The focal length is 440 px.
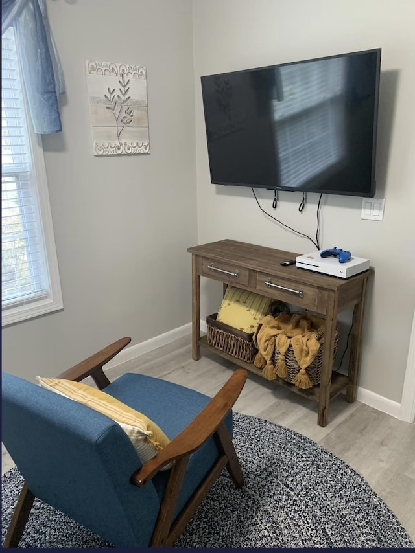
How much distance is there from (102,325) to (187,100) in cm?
162

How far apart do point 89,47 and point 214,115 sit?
2.62 ft

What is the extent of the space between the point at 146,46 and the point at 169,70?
214mm

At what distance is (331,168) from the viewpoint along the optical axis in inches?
89.7

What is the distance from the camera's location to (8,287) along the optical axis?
2412 mm

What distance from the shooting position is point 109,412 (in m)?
1.32

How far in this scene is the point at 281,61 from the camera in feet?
8.26

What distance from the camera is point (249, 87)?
248 cm

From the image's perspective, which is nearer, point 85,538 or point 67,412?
point 67,412

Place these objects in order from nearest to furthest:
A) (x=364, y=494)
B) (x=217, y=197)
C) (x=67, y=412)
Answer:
(x=67, y=412)
(x=364, y=494)
(x=217, y=197)

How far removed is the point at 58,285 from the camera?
8.44ft

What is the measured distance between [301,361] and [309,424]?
1.17 ft

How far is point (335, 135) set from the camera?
2.20 metres

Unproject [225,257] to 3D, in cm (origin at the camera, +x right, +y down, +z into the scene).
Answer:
(11, -11, 263)

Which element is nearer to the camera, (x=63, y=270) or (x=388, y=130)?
(x=388, y=130)

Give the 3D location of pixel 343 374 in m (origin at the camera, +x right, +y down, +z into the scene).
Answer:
(0.80, 0.58, 2.60)

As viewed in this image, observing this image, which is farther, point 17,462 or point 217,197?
point 217,197

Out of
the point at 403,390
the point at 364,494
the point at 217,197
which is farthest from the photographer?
the point at 217,197

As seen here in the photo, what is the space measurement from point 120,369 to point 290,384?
114 cm

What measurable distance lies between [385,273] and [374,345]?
42 centimetres

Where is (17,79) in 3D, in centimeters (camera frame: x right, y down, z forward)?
(-94, -98, 220)

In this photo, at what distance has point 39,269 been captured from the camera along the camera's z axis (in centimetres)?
251

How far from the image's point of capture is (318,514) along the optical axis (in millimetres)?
1783
